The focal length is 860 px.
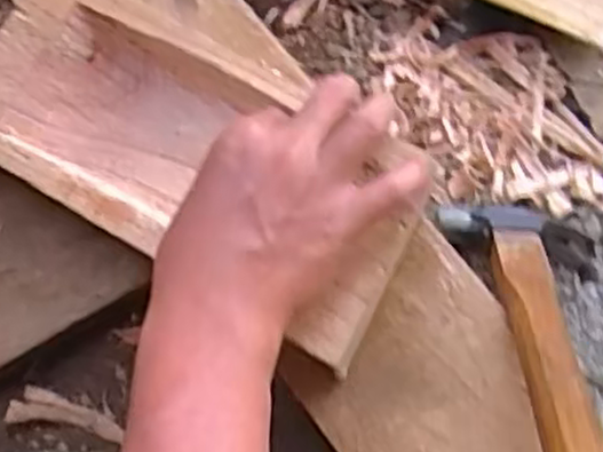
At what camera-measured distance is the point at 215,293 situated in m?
0.371

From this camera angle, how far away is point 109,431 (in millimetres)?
535

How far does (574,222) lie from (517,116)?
0.082 metres

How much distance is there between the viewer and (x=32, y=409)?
513 millimetres

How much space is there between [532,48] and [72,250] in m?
0.338

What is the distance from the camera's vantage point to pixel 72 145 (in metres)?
0.497

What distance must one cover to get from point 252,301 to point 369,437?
14.1cm

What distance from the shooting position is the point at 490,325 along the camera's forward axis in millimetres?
472

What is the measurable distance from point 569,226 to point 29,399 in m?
0.337

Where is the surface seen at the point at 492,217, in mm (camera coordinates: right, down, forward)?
(122, -6, 542)

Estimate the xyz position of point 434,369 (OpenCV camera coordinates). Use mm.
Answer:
(74, 77, 480)

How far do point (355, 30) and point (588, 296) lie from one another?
0.806 ft

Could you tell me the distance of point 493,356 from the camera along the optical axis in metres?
0.469

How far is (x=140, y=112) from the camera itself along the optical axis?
506 mm

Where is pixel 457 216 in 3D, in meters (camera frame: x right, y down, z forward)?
(0.099, -0.007, 0.539)

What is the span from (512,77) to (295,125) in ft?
0.779

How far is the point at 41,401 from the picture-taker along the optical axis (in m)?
0.518

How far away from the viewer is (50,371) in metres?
0.541
